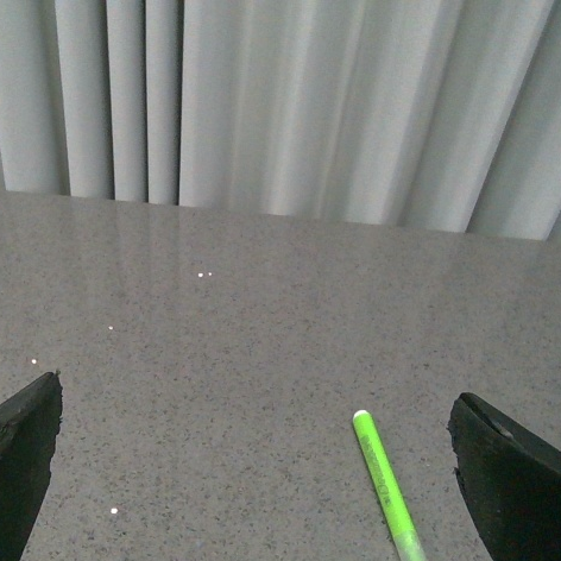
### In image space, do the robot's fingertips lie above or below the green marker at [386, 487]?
In the photo, the robot's fingertips are above the green marker at [386, 487].

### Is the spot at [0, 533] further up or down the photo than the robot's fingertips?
The spot at [0, 533] is further down in the photo.

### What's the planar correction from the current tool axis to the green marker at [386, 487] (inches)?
Move 4.4 in right and 8.1 in down.

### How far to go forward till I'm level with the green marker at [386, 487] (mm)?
About 133 mm along the axis.

